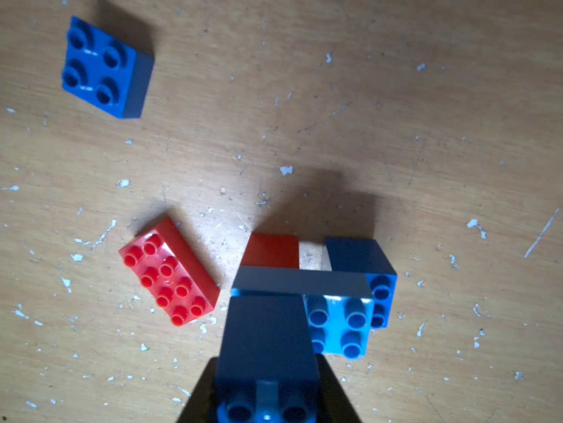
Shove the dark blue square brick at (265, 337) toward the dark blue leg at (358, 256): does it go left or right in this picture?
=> right
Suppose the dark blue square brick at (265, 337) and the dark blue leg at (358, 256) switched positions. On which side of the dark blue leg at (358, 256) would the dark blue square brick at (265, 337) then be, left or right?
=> right
